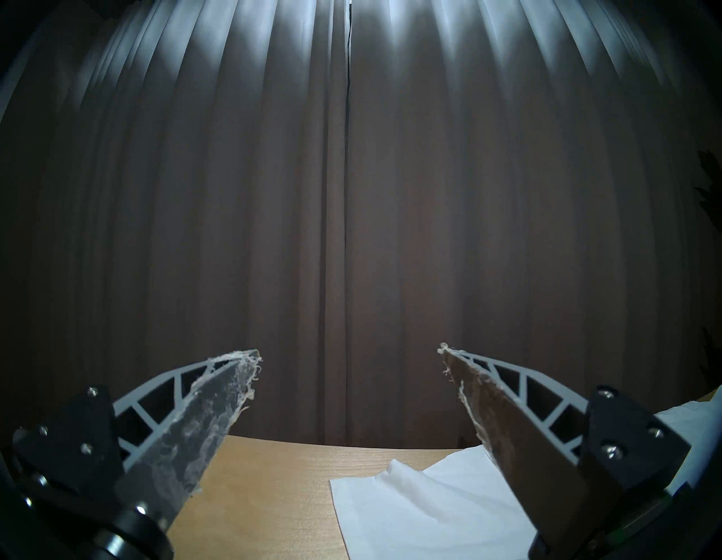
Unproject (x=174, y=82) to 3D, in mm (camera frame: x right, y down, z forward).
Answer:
(-807, -867, 1021)

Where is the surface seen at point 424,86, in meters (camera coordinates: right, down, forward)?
(0.255, -0.724, 0.959)

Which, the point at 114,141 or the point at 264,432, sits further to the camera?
the point at 114,141

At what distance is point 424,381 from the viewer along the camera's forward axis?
0.894 metres

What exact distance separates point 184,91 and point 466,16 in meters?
1.268

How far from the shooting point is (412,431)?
88.6 centimetres

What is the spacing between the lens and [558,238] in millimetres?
897

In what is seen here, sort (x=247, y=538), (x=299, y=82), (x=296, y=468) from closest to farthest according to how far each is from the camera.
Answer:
(x=247, y=538) < (x=296, y=468) < (x=299, y=82)

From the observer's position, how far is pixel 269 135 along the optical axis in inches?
38.23

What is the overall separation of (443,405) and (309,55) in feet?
4.616

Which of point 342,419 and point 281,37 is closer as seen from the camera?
point 342,419

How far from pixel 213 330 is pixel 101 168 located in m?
0.919

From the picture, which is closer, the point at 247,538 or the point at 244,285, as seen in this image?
the point at 247,538

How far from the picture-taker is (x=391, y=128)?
960 millimetres

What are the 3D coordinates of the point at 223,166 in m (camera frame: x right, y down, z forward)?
(-0.498, -0.420, 0.976)

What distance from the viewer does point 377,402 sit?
0.899 meters

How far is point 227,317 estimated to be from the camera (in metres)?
0.940

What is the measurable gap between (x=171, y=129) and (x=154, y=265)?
1.850ft

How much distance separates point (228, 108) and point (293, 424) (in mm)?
1213

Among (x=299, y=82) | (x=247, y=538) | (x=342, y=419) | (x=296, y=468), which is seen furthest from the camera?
(x=299, y=82)

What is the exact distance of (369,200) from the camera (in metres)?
0.946

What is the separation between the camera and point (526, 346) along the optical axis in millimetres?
885

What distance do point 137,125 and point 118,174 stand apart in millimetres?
233
